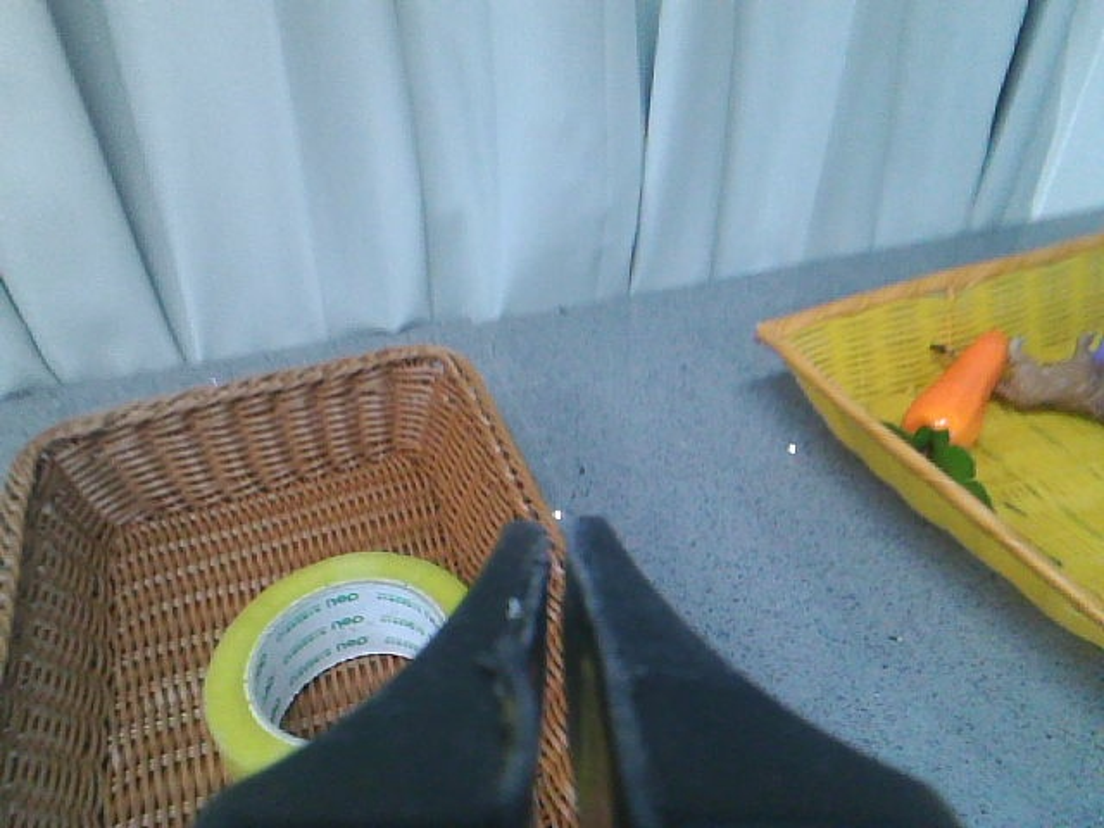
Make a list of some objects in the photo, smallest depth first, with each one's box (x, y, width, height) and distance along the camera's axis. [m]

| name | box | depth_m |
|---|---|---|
| yellow-green tape roll | [204, 552, 262, 226] | 0.371 |
| brown wicker basket | [0, 347, 574, 481] | 0.457 |
| orange toy carrot | [902, 329, 107, 118] | 0.504 |
| white curtain | [0, 0, 1104, 393] | 0.530 |
| brown ginger root | [994, 333, 110, 88] | 0.541 |
| yellow basket | [757, 235, 347, 412] | 0.555 |

